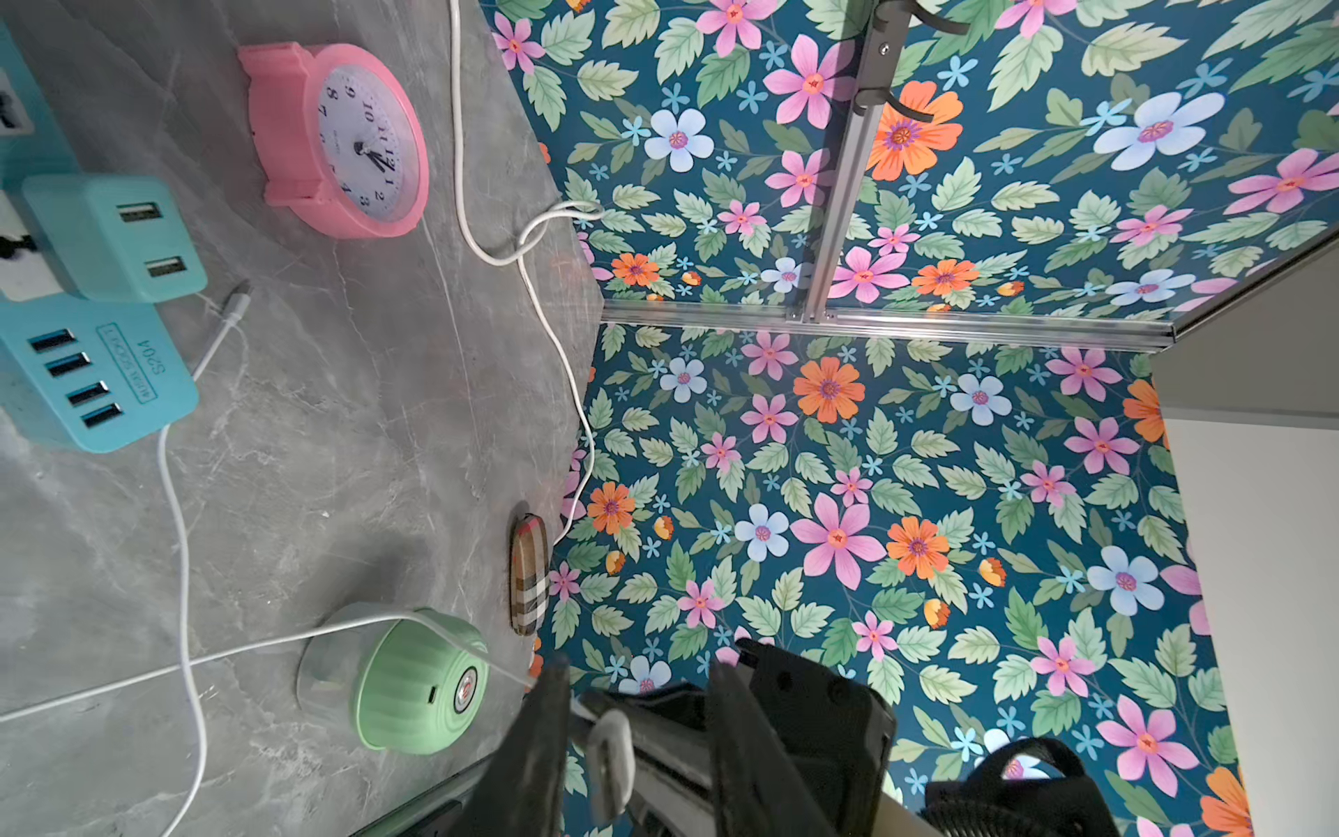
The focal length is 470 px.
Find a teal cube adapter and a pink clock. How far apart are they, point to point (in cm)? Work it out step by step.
Teal cube adapter: pixel (109, 224), depth: about 16.4 cm
Pink clock: pixel (337, 132), depth: about 28.6 cm
Difference in the image plane: about 10.1 cm
Depth difference = 28.6 - 16.4 = 12.2 cm
Distance = sqrt(difference in the image plane^2 + depth difference^2) = sqrt(10.1^2 + 12.2^2) = 15.8 cm
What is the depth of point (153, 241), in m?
0.175
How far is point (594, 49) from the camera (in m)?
0.503
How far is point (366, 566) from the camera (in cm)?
38.2
